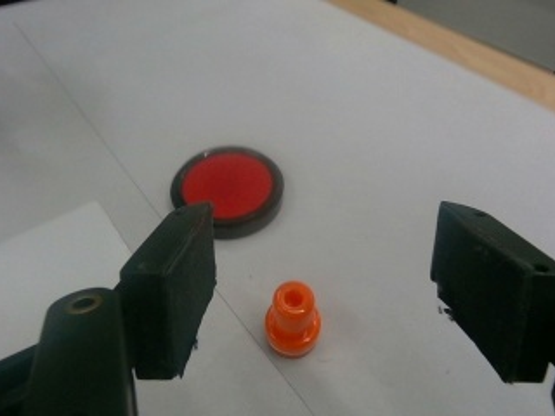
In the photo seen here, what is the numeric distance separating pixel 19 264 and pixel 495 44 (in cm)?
163.9

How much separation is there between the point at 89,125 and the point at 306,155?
16.8 cm

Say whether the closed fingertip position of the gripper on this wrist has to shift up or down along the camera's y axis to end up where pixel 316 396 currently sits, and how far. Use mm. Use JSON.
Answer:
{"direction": "down", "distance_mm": 78}

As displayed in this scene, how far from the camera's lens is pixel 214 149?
10.00 inches

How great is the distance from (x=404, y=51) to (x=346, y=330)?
0.29m

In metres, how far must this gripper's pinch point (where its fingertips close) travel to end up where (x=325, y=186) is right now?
0.14

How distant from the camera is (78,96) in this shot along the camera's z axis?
317 mm

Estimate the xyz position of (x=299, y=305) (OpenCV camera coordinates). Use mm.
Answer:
(10, 42, 163)

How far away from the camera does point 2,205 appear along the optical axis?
24.3cm

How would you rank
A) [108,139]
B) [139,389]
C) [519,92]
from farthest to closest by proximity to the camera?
1. [519,92]
2. [108,139]
3. [139,389]

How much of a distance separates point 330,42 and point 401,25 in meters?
0.12

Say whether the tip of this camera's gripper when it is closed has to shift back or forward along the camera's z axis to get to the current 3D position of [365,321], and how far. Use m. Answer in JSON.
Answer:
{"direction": "forward", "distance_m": 0.077}

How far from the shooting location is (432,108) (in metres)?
0.30

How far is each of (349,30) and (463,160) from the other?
206mm

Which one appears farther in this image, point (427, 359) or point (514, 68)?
point (514, 68)

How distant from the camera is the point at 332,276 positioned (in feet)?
0.67

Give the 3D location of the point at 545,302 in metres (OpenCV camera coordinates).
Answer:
(0.049, 0.017, 0.066)

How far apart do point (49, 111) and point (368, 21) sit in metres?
0.35

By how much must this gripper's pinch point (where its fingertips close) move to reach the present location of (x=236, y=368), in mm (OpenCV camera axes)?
(-32, 68, 64)

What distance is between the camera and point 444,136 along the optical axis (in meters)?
0.28

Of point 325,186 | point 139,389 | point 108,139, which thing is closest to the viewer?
point 139,389

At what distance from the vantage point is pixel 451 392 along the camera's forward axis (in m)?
0.17

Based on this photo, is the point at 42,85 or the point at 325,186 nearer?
the point at 325,186

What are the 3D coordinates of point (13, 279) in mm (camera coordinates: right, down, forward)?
(-143, 39, 208)

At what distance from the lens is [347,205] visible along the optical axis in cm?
23.8

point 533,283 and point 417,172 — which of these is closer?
point 533,283

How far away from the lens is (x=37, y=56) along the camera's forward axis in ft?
1.18
